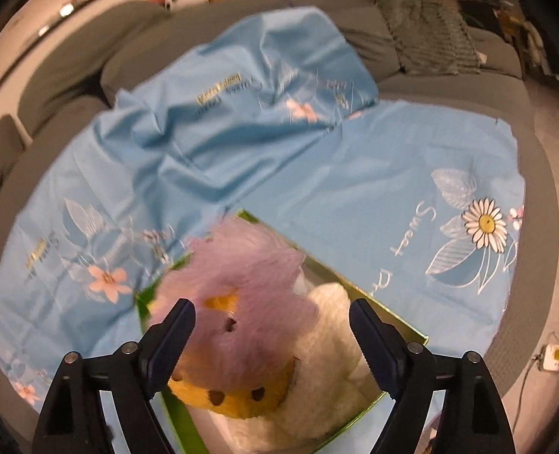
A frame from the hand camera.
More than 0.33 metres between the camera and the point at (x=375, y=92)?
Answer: yes
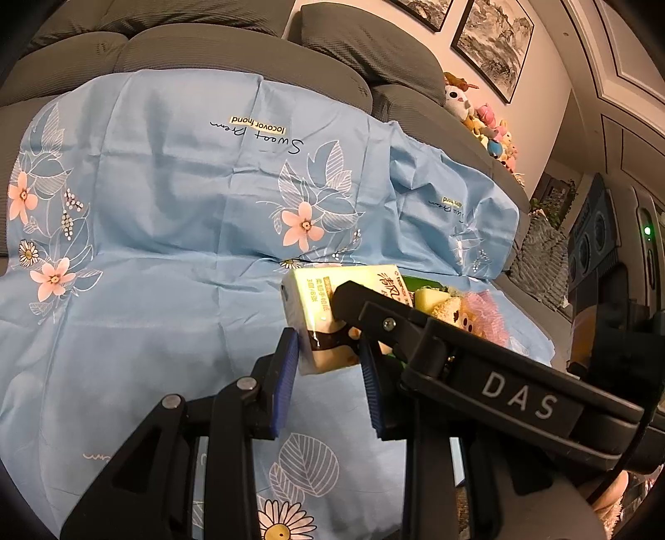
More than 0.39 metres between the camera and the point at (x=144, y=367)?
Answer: no
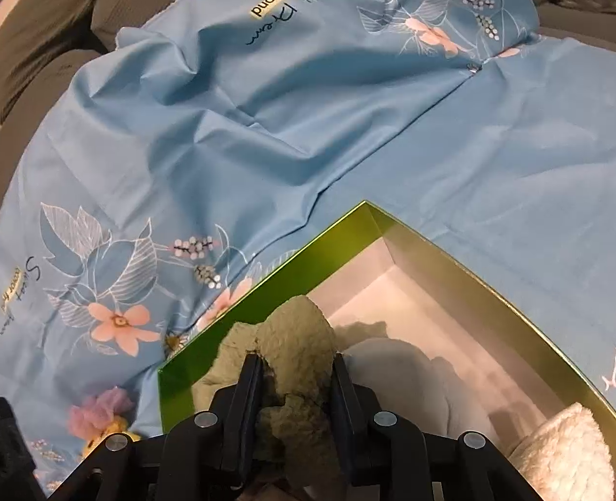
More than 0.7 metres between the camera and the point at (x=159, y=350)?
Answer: no
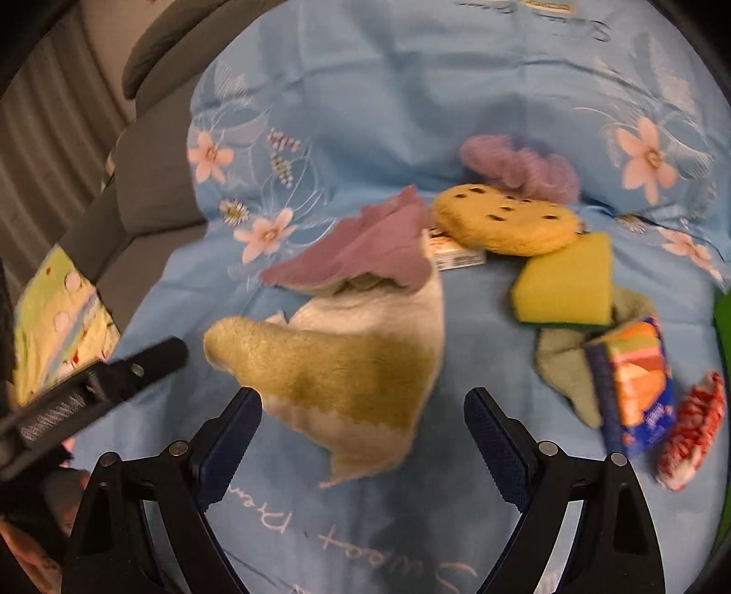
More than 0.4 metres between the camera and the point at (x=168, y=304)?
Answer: no
